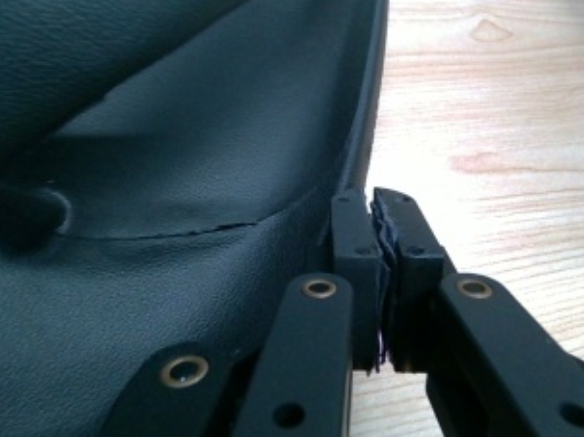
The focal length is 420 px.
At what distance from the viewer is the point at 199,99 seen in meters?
0.120

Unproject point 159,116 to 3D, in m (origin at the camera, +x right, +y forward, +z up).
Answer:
(-0.035, 0.114, 0.027)

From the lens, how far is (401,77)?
150mm

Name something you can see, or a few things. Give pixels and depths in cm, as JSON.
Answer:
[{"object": "sandal", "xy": [159, 168], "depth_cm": 11.0}]

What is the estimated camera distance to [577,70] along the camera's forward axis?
0.562 feet

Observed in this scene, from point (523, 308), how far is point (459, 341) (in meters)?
0.012

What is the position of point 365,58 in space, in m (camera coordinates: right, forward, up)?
(0.026, 0.146, 0.056)

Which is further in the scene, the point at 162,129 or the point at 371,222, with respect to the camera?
the point at 162,129

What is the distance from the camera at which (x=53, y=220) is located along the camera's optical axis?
0.101m

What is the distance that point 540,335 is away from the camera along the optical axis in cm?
5.8

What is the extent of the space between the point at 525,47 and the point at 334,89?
9.5cm

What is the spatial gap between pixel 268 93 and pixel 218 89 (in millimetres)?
15

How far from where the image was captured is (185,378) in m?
0.062

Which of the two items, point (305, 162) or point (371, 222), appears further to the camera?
point (305, 162)

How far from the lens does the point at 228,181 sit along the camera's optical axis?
0.115 m

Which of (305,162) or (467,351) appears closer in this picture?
(467,351)

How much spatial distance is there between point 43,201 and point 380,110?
10.0 cm

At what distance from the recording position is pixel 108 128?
10.8cm
